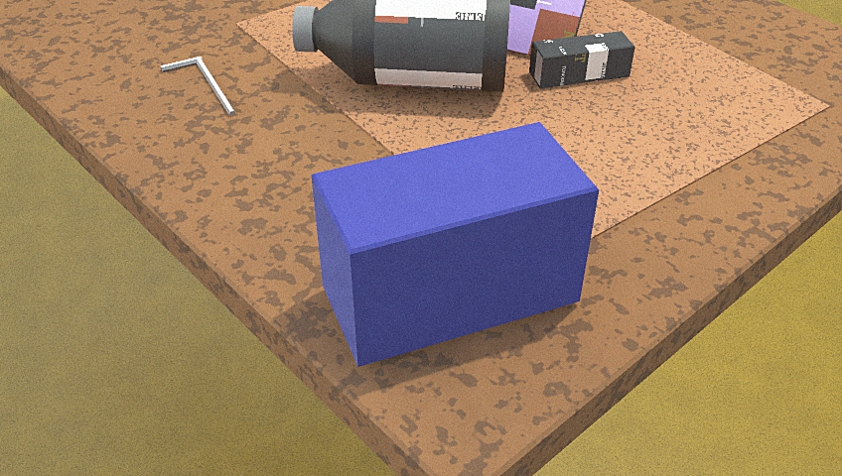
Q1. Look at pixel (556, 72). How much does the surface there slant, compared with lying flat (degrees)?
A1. 90 deg.

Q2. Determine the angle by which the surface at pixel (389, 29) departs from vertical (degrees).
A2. 33 deg.

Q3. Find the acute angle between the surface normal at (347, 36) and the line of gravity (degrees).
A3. 72 deg.

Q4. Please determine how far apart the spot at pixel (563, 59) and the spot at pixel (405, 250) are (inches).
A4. 10.5 inches.

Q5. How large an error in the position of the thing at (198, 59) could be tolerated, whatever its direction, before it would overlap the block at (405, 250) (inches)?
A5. 7.0 inches.

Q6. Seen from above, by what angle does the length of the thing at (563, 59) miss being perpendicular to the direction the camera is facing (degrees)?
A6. 14 deg.

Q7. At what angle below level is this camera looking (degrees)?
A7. 42 deg.

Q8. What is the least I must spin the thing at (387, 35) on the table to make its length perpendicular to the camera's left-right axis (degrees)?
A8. 85 deg.

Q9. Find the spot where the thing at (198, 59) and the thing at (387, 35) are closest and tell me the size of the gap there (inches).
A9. 2.2 inches.

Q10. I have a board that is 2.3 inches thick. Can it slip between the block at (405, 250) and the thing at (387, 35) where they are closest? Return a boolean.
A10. True

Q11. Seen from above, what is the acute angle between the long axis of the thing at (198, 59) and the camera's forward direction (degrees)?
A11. 27 deg.

